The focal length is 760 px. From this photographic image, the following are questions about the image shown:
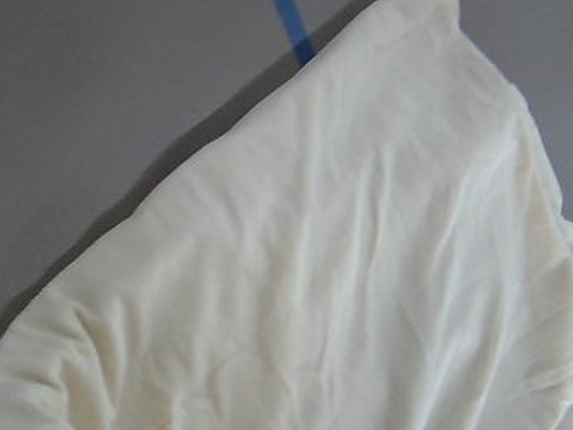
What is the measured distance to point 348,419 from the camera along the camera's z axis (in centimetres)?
33.6

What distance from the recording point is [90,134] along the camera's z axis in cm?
25.6

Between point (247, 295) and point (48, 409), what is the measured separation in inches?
3.91

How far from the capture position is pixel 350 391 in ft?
1.105

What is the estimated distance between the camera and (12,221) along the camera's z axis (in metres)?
0.239

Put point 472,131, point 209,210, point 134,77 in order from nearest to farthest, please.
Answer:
point 134,77
point 209,210
point 472,131

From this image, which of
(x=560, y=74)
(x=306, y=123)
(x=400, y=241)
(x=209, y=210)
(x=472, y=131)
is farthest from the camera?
(x=560, y=74)

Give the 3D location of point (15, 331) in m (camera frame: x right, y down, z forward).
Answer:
(-0.086, 0.037, 0.236)

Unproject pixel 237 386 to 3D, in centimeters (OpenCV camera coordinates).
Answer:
(-1.9, 6.8, 30.0)

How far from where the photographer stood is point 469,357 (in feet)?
1.268

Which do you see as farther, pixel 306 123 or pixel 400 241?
pixel 400 241

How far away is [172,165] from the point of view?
0.280m

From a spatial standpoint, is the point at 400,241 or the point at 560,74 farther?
the point at 560,74

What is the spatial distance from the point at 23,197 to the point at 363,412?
0.595 ft

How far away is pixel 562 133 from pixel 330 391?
0.721 feet

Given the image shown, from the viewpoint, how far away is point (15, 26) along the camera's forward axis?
23.9 centimetres

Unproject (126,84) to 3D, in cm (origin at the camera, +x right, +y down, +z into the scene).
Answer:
(-5.7, -4.6, 26.5)

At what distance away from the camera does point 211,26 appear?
0.288 metres

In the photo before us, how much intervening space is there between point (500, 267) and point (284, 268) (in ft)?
0.463

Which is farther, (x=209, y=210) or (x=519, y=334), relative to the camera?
(x=519, y=334)

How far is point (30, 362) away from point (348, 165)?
0.159 m

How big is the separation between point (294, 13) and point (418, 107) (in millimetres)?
81

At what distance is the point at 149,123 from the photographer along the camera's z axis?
0.890ft
